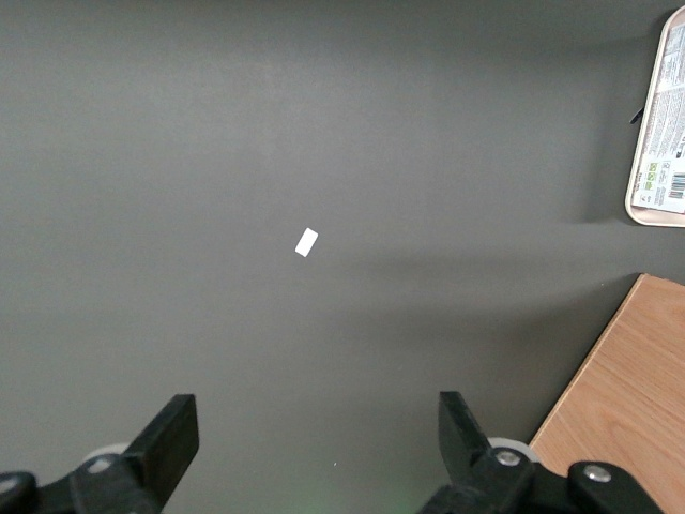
Check whether the camera can see a small white scrap. Reply YES or NO. -> YES
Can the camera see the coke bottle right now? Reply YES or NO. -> NO
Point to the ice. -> ice not found
What's the depth to the spot at x=128, y=115 in inches? Spell it out. -> twenty inches
